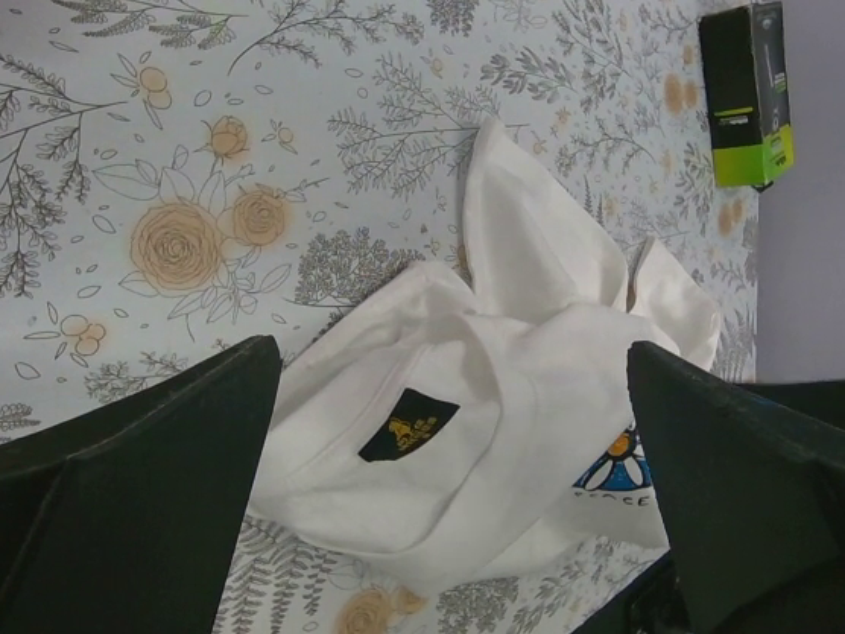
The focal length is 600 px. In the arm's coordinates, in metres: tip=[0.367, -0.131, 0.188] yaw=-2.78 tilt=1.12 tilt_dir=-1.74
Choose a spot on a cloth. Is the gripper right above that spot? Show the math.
Cloth: at (439, 426)
Going straight down, the gripper lands at: (183, 321)
Offset right in the image ≈ 0.090 m
Offset up in the image ≈ -0.049 m
Image right, in the arm's axes = (cos(yaw), sin(yaw)) = (cos(-2.78), sin(-2.78)) = (-0.935, -0.354)
Image up, in the arm's axes = (-sin(yaw), cos(yaw)) = (0.354, -0.935)
Move = offset right × image right + offset up × image up = 0.090 × (-0.935, -0.354) + (-0.049) × (0.354, -0.935) = (-0.101, 0.014) m
Goal = tip + move = (0.367, -0.131) + (-0.101, 0.014) = (0.266, -0.117) m
Length of the move = √((-0.101)² + 0.014²) = 0.102 m
Lined up (within 0.02 m)? 0.102 ≥ 0.02, so no
